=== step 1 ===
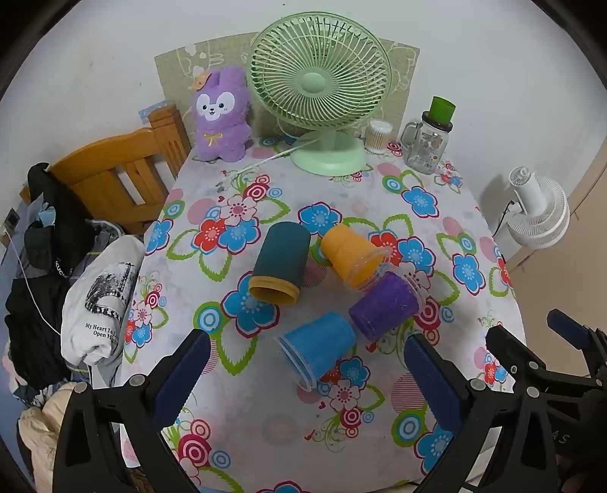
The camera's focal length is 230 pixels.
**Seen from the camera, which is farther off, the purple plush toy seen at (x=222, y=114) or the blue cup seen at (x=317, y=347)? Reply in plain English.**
The purple plush toy, it's more distant.

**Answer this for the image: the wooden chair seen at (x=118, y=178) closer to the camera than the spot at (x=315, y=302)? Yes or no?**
No.

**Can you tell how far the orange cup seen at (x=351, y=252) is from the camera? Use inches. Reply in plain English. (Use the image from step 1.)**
About 11.5 inches from the camera.

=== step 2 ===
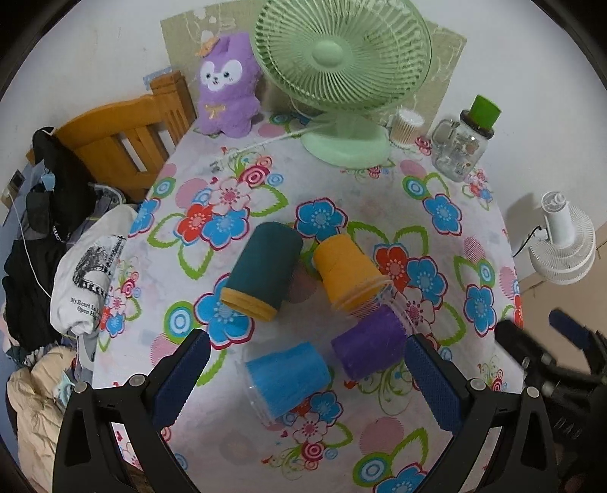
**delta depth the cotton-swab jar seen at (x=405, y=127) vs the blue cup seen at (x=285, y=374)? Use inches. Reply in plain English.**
The cotton-swab jar seen at (x=405, y=127) sits 6.8 inches further back.

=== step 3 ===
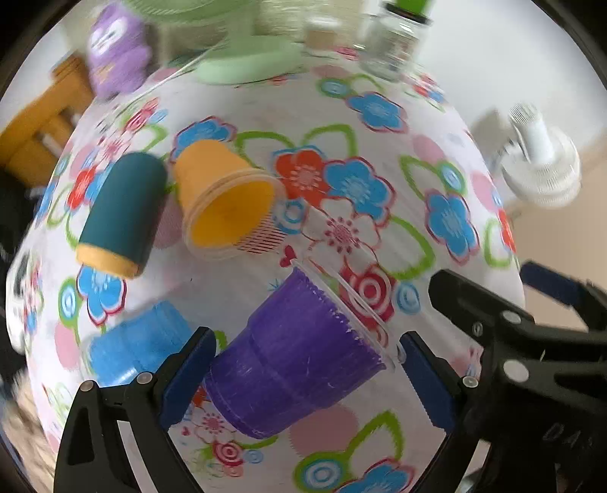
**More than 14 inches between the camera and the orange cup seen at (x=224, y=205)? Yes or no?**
No.

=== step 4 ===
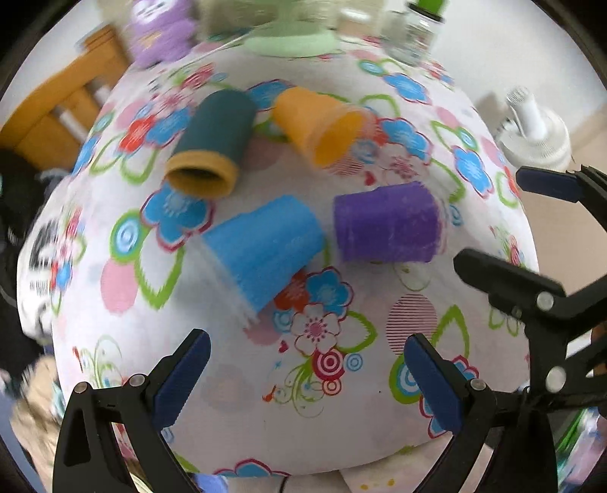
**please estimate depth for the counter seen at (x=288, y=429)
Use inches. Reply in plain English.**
That's 6.6 inches.

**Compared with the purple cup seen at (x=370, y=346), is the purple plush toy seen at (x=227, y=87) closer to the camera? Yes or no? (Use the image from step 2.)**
No.

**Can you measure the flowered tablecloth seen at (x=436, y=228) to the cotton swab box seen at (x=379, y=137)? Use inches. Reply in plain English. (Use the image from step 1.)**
About 9.8 inches.

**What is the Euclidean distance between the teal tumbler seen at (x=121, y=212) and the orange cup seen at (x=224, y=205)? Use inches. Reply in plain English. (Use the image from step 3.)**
Straight line: 3.5 inches.

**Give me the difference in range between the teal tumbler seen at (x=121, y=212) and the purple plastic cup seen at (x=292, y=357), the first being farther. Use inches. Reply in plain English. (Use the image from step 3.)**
By about 1.9 inches.

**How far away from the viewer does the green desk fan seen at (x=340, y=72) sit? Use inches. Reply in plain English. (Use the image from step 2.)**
About 7.5 inches from the camera.

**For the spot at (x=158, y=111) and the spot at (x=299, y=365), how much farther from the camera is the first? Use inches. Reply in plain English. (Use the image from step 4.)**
1.7 inches more distance.

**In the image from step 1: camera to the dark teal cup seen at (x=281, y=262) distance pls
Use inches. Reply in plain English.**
The dark teal cup seen at (x=281, y=262) sits about 11.5 inches away.

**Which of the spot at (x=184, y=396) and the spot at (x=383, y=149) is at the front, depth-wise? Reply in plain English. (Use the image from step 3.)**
It's the spot at (x=184, y=396).

